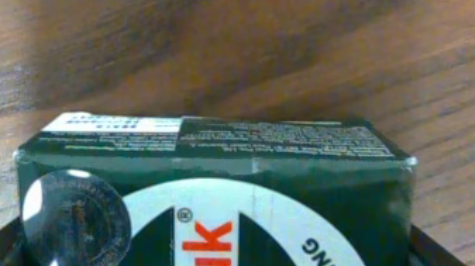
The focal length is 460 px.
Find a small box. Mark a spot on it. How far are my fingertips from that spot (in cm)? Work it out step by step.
Where the fingertips would meet: pixel (212, 243), depth ≈ 9.5 cm
Small box: pixel (212, 224), depth ≈ 6.8 cm
Ahead = object depth − fingertip depth = 6.8 − 9.5 = -2.7 cm
Right of the fingertips ≈ 0.0 cm
Down from the fingertips ≈ -1.3 cm
Distance = √(ahead² + right² + down²) = √((-2.7)² + 0.0² + (-1.3)²) = 3.0 cm
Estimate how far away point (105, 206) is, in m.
0.069
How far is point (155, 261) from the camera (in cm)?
6.9
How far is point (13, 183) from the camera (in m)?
0.098
